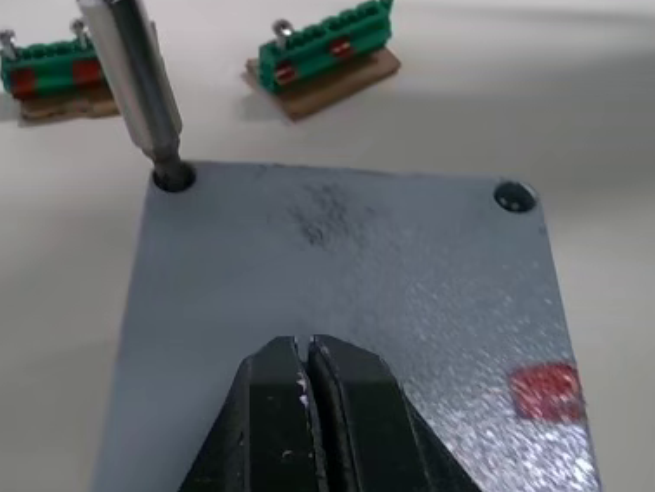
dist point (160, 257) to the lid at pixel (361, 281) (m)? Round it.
0.03 m.
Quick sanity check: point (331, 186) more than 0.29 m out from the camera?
No.
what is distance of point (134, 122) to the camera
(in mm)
123 mm.
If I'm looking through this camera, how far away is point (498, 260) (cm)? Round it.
12 cm.
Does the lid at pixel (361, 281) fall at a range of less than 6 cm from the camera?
No.
